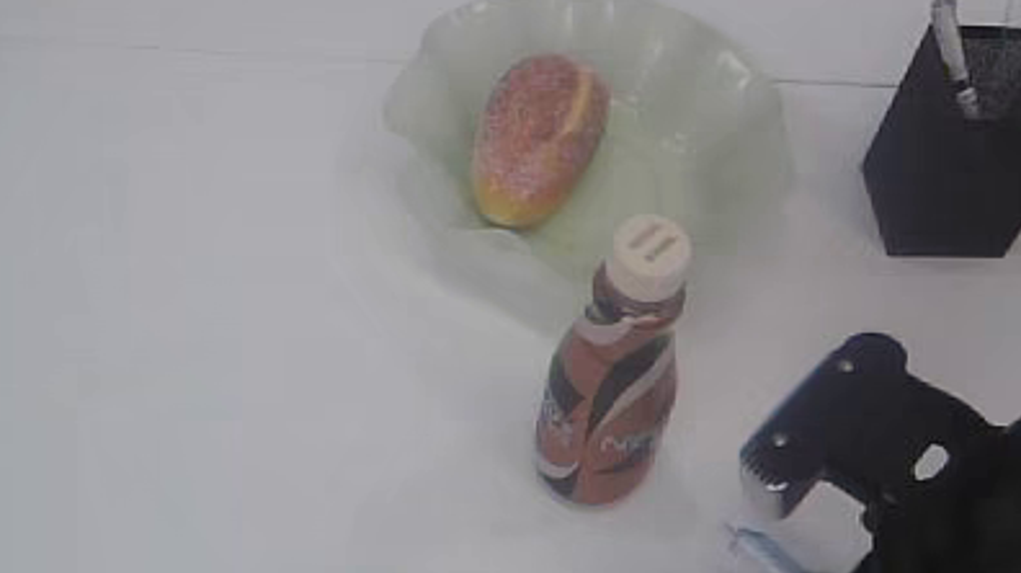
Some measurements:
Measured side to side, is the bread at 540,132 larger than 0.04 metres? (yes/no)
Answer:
Yes
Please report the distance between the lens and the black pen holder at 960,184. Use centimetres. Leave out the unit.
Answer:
66.9
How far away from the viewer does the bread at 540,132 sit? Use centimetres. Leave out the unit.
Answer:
65.9
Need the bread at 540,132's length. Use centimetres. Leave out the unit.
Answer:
9.8
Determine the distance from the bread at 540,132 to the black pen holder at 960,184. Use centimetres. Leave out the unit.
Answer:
22.3
